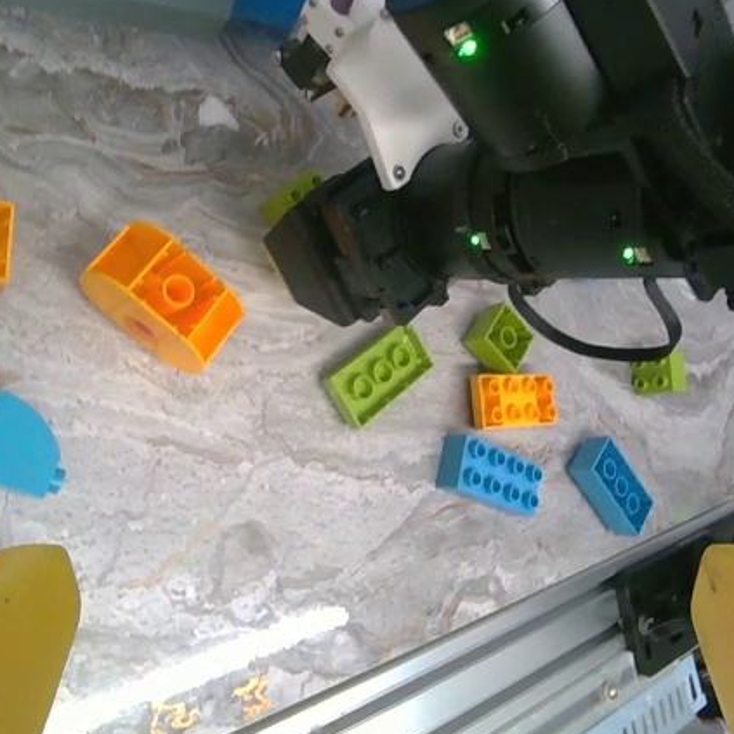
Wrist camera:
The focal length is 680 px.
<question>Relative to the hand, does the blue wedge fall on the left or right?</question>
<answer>left</answer>
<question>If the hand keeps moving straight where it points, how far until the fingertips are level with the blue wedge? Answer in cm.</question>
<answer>13</answer>
